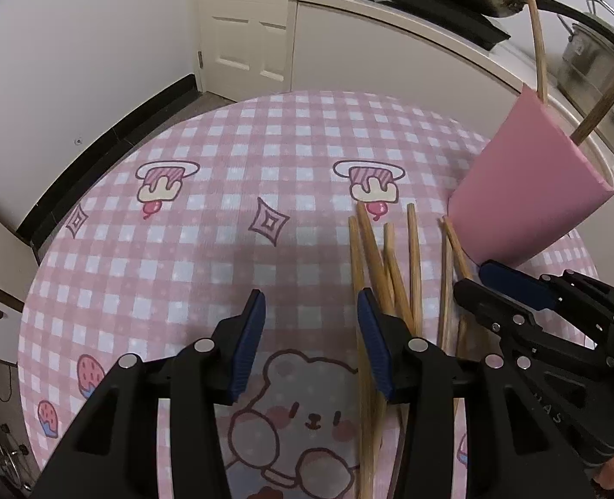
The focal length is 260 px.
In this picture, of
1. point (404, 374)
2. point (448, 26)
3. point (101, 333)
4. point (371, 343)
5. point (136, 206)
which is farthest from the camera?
point (448, 26)

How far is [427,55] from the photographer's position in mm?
270

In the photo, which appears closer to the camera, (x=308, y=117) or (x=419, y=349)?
(x=419, y=349)

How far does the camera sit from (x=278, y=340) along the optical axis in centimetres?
13.0

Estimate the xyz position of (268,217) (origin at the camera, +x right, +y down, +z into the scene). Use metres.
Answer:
(-0.024, -0.019, 0.161)

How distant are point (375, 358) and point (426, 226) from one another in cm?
11.5

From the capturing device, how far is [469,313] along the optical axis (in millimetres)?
141

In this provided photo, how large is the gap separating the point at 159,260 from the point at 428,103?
40.4 centimetres

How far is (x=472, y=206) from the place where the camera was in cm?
14.4

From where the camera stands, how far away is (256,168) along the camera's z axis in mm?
178

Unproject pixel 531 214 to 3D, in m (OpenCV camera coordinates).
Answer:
(0.121, -0.016, 0.105)

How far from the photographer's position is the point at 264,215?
0.529 ft

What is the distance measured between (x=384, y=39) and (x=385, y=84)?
0.076 meters

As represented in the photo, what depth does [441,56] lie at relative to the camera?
0.259 meters

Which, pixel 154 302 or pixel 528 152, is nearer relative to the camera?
pixel 528 152

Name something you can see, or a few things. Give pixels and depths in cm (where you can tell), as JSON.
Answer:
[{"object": "pink checked tablecloth", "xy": [207, 238], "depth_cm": 15.1}, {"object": "steel pot", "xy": [601, 63]}, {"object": "white door", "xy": [245, 28], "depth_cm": 84.7}, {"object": "pink cup", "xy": [529, 196], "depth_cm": 10.0}]

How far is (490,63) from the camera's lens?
223 mm
